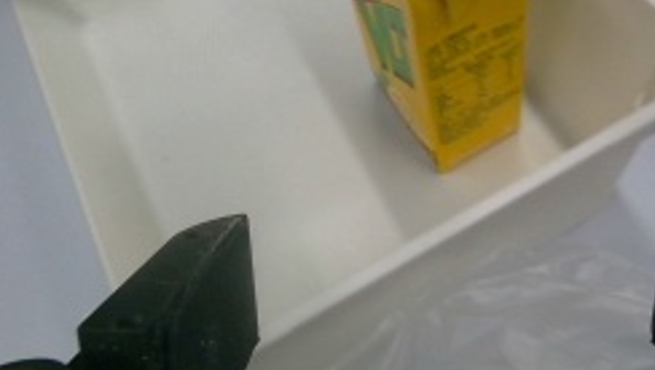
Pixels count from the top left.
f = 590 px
Please report the distance between the lens and the spot at 481,280.
approximately 21.5cm
Please report the distance between the lens and the spot at 30,336.
approximately 26.6cm
Please report the distance between the lens and the spot at 546,183.
approximately 15.7cm
Please report the distance between the lens and the spot at 557,315.
approximately 20.4cm
Please report the distance between the lens and the spot at 57,210.
approximately 29.6cm
Please report the distance between the lens and the spot at 621,89.
approximately 19.9cm
